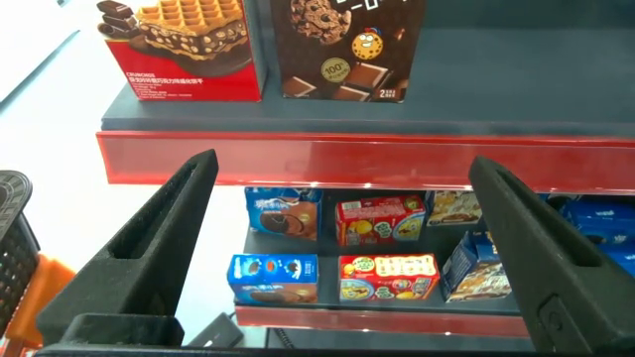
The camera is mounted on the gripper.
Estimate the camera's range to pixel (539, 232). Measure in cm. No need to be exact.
9cm
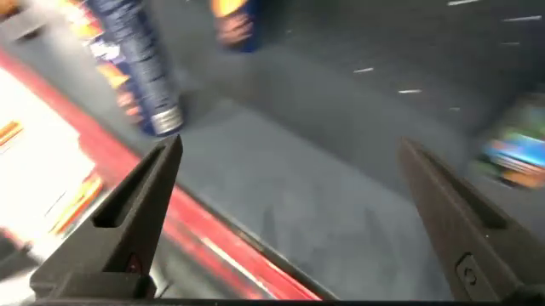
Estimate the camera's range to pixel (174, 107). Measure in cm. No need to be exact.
35cm
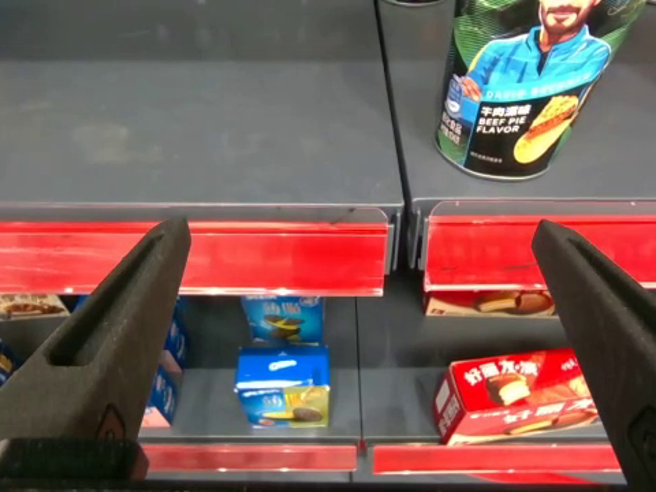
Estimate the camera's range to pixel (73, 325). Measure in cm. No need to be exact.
8cm
